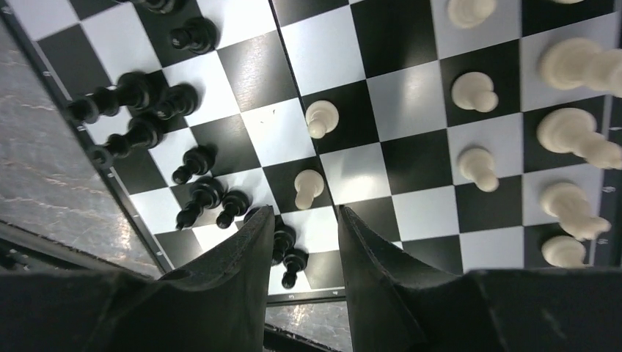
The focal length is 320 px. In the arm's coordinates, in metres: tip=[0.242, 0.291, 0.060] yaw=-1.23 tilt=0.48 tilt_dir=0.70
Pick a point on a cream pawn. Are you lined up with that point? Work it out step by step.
Cream pawn: at (307, 188)
Going straight down, the gripper lands at: (312, 193)
Gap right in the picture ≈ -0.002 m
Gap up in the picture ≈ 0.003 m
Picture right, in the arm's axes = (cos(yaw), sin(yaw)) = (cos(-1.23), sin(-1.23)) = (0.334, -0.942)
Picture up, in the arm's axes = (-sin(yaw), cos(yaw)) = (0.942, 0.334)
Move = gap right · picture right + gap up · picture up = -0.002 · (0.334, -0.942) + 0.003 · (0.942, 0.334) = (0.002, 0.003) m
New position = tip + move = (0.242, 0.291) + (0.002, 0.003) = (0.244, 0.294) m
Distance to move = √(0.002² + 0.003²) = 0.004 m
Lined up (within 0.02 m)? 0.004 < 0.02, so yes
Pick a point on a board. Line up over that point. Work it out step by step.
Board: at (407, 100)
Going straight down, the gripper lands at: (312, 193)
Gap right in the picture ≈ 0.044 m
Gap up in the picture ≈ 0.049 m
Picture right, in the arm's axes = (cos(yaw), sin(yaw)) = (cos(-1.23), sin(-1.23)) = (0.334, -0.942)
Picture up, in the arm's axes = (-sin(yaw), cos(yaw)) = (0.942, 0.334)
Move = gap right · picture right + gap up · picture up = 0.044 · (0.334, -0.942) + 0.049 · (0.942, 0.334) = (0.061, -0.025) m
New position = tip + move = (0.242, 0.291) + (0.061, -0.025) = (0.303, 0.266) m
Distance to move = √(0.061² + (-0.025)²) = 0.066 m
Lined up already (within 0.02 m)? 0.066 ≥ 0.02, so no
